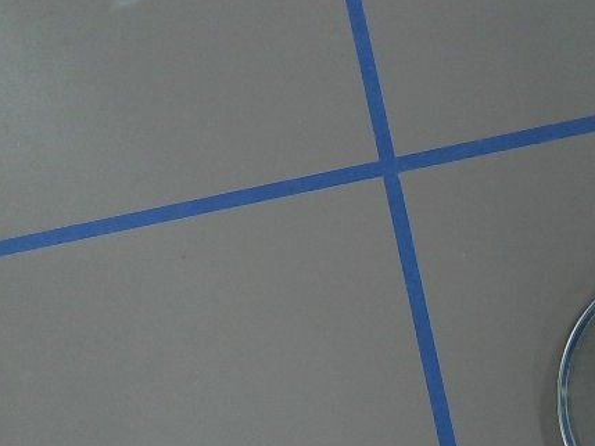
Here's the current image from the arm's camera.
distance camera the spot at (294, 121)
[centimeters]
around 42 centimetres
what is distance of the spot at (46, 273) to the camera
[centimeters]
around 42 centimetres
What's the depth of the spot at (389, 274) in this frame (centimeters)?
around 40 centimetres
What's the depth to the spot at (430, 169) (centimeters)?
around 41 centimetres
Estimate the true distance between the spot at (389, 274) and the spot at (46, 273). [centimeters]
around 22 centimetres
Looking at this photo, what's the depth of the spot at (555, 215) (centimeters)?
around 40 centimetres
